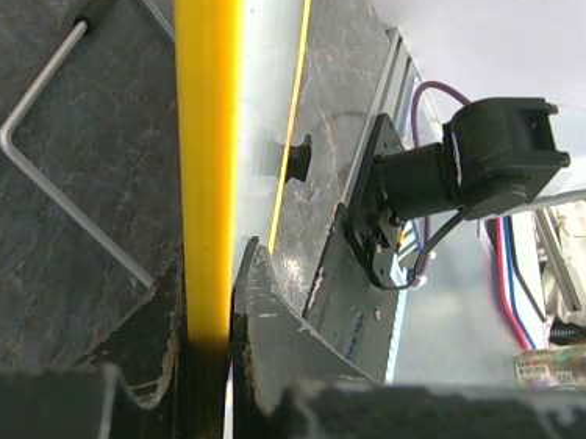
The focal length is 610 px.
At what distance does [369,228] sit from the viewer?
52.7 centimetres

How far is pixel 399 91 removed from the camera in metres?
0.746

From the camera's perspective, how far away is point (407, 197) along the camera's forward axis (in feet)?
1.833

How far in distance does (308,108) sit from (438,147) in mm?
136

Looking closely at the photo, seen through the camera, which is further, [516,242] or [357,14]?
[516,242]

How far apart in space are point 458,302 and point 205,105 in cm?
71.7

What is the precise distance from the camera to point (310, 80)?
516 mm

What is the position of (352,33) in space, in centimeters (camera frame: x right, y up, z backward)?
(6.1, 19.6, -64.3)

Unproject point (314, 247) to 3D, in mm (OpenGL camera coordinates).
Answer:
(15, -20, -454)

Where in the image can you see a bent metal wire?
(5, 136)

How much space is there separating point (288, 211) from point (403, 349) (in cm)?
20.0

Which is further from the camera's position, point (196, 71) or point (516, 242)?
point (516, 242)

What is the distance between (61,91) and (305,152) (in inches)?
8.37

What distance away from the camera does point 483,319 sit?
821 millimetres

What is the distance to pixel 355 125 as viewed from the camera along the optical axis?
0.588 m

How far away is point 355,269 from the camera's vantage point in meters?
0.503

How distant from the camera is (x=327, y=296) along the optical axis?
1.485 ft

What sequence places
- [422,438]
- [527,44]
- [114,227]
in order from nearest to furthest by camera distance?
[422,438] → [114,227] → [527,44]
